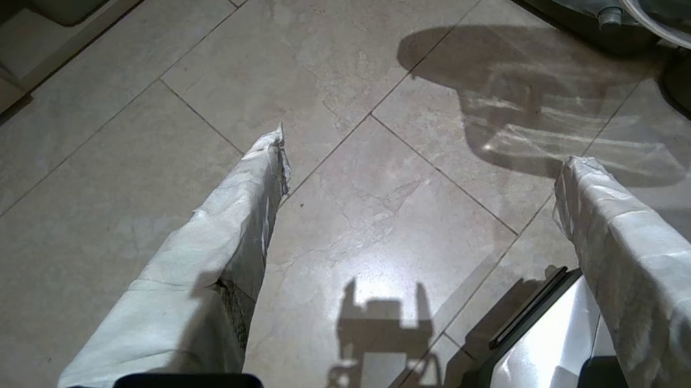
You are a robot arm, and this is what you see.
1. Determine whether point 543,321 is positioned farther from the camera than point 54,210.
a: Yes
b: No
b
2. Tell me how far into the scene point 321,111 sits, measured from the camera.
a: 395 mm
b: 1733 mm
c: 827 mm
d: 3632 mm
c
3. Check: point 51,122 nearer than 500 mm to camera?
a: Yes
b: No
b
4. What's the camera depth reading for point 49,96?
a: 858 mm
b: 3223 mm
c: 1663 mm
a
